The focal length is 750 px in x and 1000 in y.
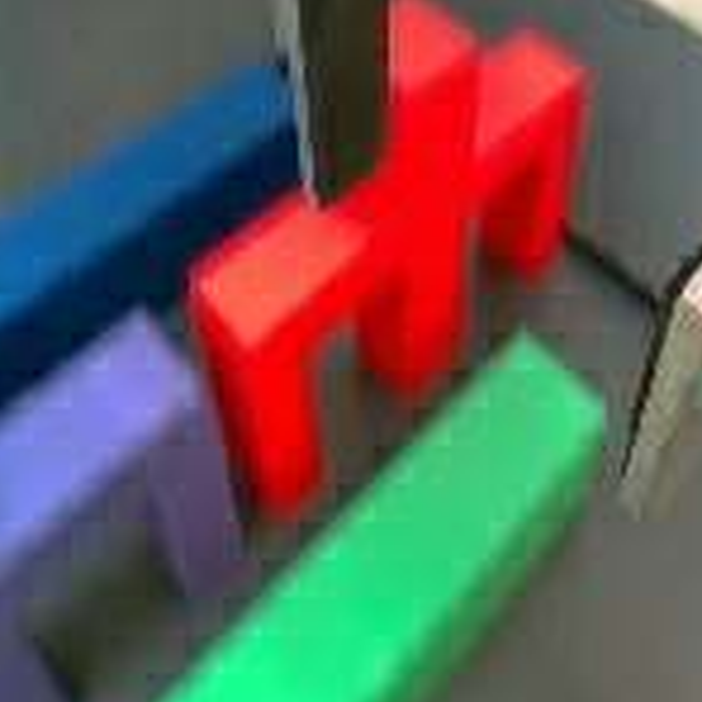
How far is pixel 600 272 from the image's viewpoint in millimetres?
321

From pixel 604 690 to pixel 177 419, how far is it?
0.145m

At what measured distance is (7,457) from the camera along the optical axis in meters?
0.199

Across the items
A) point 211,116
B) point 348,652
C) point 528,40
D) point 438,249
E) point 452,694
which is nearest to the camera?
point 348,652

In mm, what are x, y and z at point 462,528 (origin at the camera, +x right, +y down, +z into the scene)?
(33, 40, 216)

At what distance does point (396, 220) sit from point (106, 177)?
0.423ft

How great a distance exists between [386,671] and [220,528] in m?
0.072

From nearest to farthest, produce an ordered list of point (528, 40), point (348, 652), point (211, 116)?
point (348, 652), point (528, 40), point (211, 116)

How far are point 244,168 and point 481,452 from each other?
14.4 cm

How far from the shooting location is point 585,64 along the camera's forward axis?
331 mm

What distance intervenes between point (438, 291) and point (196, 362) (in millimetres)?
100

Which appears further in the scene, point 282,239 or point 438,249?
point 438,249

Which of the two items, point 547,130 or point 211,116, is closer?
point 547,130

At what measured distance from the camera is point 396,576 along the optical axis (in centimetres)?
20.9

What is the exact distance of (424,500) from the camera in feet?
0.728

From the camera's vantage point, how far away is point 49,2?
1.133 feet

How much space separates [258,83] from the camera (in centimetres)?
33.4

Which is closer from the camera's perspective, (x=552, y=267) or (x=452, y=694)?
(x=452, y=694)

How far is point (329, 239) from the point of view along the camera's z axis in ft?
0.773

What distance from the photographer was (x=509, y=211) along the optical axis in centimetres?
31.1

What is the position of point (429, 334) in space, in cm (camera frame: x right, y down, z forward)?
(3.0, -0.4, 28.0)

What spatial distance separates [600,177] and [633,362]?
71mm

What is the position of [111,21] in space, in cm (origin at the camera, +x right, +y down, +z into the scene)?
(-10.6, -11.0, 35.8)
